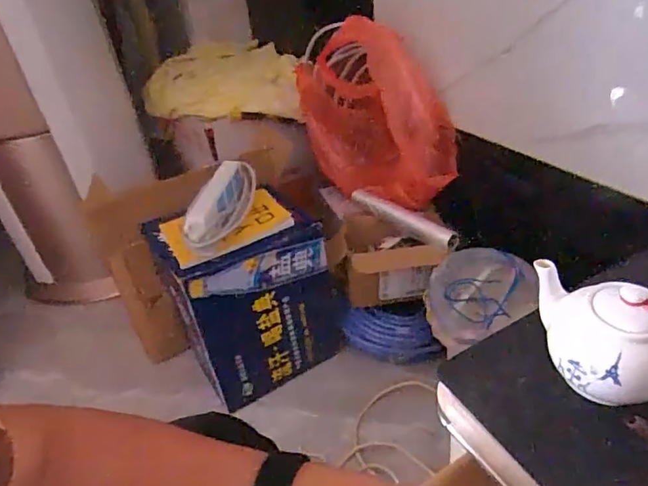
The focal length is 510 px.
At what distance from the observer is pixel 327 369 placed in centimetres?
100.7

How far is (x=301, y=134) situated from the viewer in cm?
121.8

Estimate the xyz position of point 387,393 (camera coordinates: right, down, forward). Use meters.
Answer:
(0.120, 0.285, 0.957)

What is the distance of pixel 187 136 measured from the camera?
4.337 ft

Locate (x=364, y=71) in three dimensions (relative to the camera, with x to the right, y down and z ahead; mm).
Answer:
(86, -365, 1078)

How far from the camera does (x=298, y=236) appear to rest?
855 millimetres

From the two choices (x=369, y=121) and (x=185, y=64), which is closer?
(x=369, y=121)

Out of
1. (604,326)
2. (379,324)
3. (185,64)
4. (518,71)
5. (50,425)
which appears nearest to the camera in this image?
(50,425)

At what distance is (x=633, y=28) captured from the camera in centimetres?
70.5

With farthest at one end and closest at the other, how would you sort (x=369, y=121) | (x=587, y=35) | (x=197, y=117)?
1. (x=197, y=117)
2. (x=369, y=121)
3. (x=587, y=35)

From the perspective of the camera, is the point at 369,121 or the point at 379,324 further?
the point at 369,121

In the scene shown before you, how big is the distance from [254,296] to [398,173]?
16.78 inches

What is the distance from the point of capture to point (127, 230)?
38.26 inches

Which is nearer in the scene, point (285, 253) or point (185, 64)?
point (285, 253)

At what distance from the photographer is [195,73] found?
139.7 centimetres

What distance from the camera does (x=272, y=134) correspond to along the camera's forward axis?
4.048 feet

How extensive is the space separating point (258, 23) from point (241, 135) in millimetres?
584

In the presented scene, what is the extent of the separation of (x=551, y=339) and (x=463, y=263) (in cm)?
41.4

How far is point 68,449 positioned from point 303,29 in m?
1.472

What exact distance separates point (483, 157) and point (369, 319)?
1.224ft

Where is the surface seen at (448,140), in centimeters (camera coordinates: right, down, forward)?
(24.6, -20.3, 98.8)

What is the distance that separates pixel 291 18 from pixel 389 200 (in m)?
0.773

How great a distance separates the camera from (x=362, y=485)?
0.870ft
